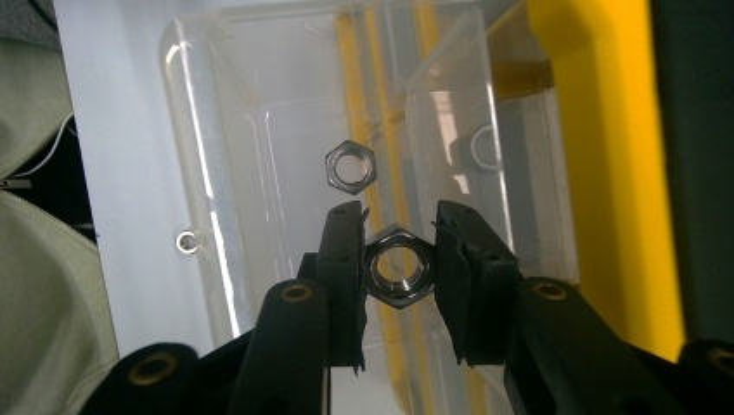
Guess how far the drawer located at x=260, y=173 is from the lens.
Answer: 37.0 cm
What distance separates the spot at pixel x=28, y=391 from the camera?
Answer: 36.8 cm
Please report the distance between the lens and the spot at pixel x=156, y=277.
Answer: 35.4 cm
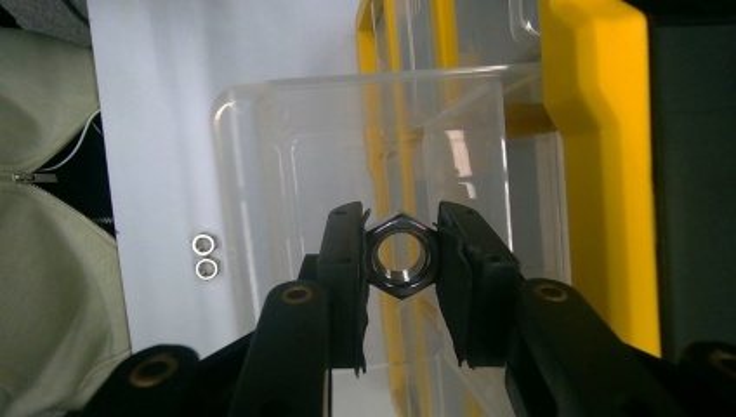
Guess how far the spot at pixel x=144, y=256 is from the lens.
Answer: 36.4 cm
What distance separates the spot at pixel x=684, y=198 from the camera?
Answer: 8.9 cm
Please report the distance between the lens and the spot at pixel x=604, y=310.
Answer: 9.7 cm
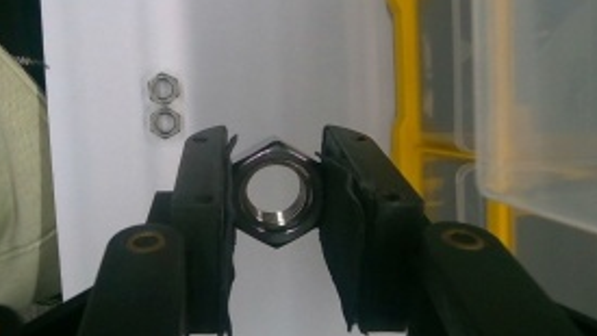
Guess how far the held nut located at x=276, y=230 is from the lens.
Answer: 10.8 cm
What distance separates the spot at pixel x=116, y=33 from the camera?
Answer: 31.3 cm
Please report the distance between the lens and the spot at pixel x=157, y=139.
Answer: 32.9 cm
